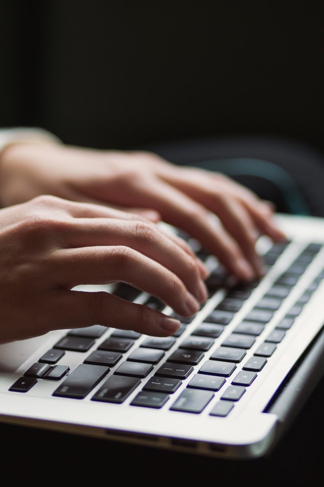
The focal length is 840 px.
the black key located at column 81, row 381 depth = 16 inches
